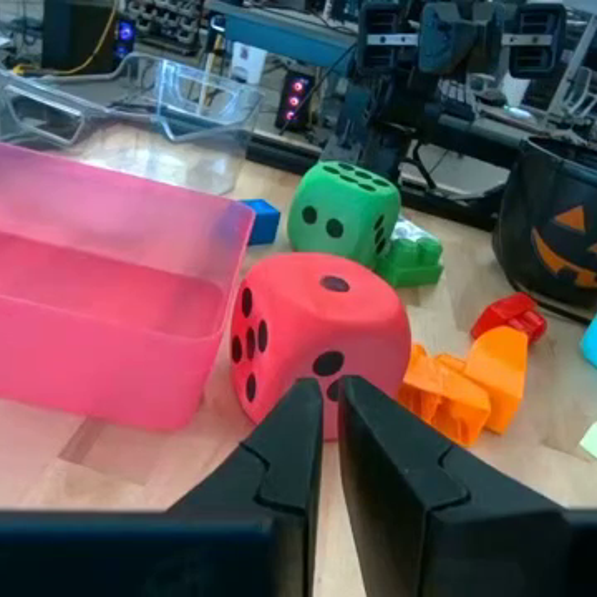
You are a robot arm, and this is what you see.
distance, fingertips to the red die seen at 312,339 = 14.8 cm
